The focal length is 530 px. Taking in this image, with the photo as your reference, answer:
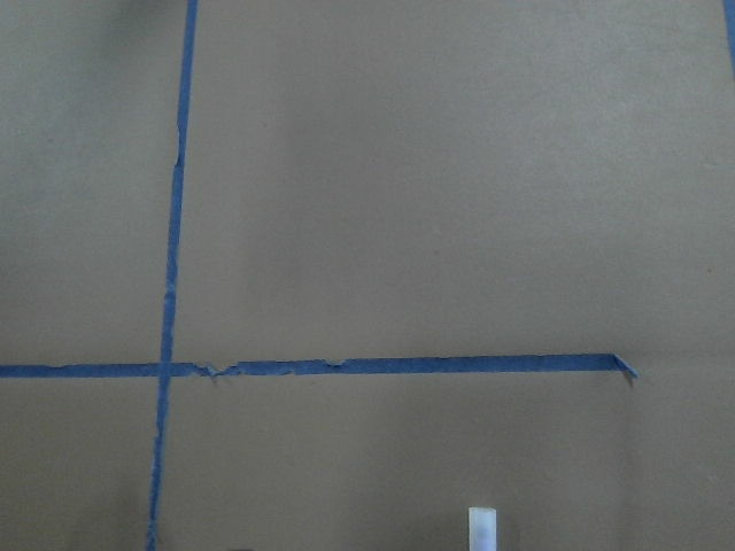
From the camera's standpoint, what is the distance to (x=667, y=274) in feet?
1.051

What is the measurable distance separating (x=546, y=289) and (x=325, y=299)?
0.148 meters

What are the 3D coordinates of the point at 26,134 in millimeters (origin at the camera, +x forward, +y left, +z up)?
(481, 311, 126)

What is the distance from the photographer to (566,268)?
0.336 m

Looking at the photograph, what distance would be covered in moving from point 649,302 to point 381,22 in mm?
278

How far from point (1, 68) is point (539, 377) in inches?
21.93

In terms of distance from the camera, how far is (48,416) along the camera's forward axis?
1.358 ft

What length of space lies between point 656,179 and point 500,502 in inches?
8.72

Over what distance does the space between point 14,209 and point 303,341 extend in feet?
0.991

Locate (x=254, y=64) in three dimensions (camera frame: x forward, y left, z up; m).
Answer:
(0.430, 0.093, 0.169)

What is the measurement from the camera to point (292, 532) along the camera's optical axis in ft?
1.139

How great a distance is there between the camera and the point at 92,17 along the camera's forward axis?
0.489m

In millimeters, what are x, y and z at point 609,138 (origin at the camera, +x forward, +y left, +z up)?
(345, -156, 88)

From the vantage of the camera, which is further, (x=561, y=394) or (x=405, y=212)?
(x=405, y=212)

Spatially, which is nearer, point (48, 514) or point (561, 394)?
point (561, 394)

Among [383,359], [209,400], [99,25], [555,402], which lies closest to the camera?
[555,402]

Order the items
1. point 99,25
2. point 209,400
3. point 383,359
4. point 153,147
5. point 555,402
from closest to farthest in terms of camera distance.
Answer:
point 555,402 → point 383,359 → point 209,400 → point 153,147 → point 99,25

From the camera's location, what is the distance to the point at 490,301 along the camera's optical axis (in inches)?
13.55

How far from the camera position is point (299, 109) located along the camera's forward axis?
1.347 ft

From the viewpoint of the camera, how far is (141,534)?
0.374m

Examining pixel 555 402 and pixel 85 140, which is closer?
pixel 555 402

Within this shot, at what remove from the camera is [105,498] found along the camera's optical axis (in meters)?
0.387

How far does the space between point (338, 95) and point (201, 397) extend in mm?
246
